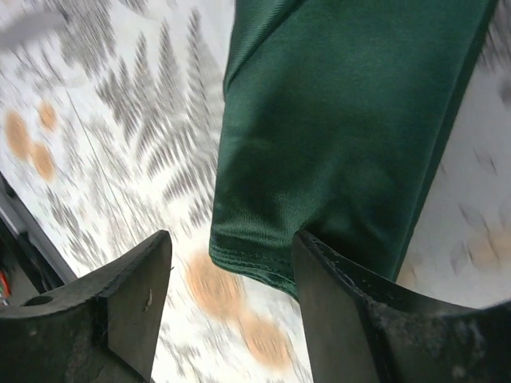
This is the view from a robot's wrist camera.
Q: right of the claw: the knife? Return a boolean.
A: false
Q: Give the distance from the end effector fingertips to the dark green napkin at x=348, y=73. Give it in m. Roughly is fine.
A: 0.08
